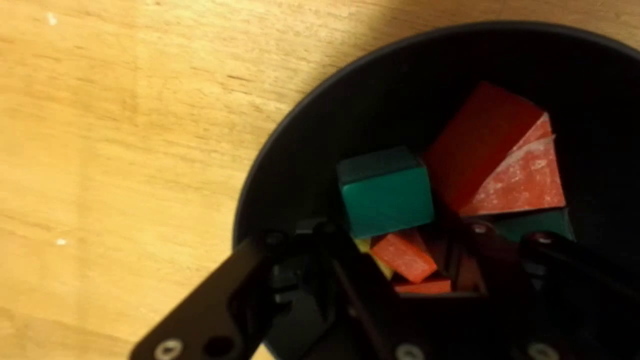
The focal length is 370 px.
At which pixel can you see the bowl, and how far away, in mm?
(370, 116), 166 mm

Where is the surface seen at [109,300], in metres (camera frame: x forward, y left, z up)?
(0.240, 0.139, -0.078)

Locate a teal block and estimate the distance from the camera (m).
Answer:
(387, 195), 0.143 m

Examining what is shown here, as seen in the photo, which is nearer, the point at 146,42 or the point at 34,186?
the point at 146,42

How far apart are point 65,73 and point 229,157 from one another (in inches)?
3.60

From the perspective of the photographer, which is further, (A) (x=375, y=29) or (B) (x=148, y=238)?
(B) (x=148, y=238)

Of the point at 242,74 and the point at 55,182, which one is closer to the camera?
the point at 242,74

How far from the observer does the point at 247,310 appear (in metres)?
0.10

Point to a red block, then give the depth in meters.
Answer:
(495, 156), 0.135 meters

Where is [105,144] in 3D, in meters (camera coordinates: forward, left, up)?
(0.199, 0.117, 0.020)

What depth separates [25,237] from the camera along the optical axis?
0.23 metres

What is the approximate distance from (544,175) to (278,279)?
10.4 centimetres

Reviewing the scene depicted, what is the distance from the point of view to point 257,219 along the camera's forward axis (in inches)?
5.65

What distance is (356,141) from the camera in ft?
0.57

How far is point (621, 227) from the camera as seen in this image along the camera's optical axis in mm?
154

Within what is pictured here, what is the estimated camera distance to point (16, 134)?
0.660 feet

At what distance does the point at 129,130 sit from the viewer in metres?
0.19

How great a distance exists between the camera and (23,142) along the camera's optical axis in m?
0.20

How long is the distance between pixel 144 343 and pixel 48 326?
0.24 metres

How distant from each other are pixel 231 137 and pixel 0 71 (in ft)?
0.40
